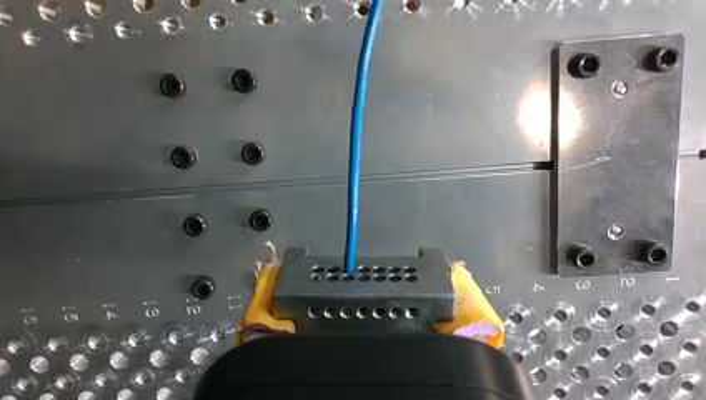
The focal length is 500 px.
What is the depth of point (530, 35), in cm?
20.6
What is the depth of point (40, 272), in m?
0.235
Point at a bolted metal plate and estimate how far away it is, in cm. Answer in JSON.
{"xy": [618, 104], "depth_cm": 20.7}
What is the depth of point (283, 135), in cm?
21.8
